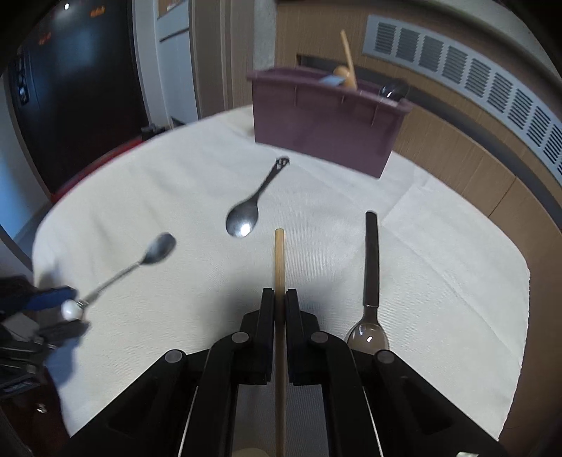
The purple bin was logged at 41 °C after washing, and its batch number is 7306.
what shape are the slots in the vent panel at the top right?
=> long and narrow
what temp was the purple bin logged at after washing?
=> The purple bin was logged at 41 °C.
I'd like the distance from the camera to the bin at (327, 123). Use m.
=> 0.220 m
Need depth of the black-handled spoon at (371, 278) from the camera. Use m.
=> 0.161 m
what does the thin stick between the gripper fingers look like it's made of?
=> light-coloured wood
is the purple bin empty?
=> No, there are utensils sticking out of it.
